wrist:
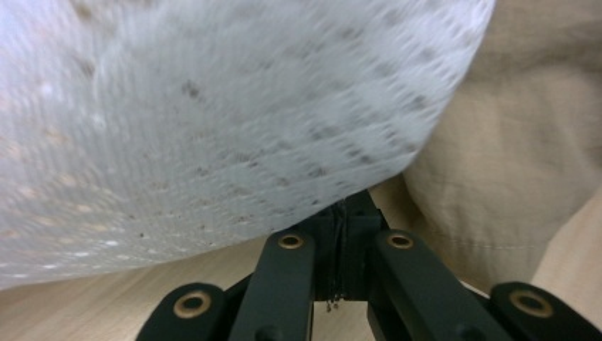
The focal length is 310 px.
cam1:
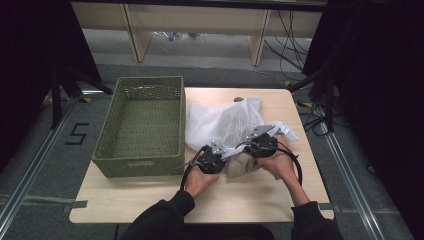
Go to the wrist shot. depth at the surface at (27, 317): 10.2 centimeters
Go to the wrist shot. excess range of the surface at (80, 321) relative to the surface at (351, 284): 2.3 centimeters
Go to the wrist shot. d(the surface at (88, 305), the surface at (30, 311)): 2.0 centimeters
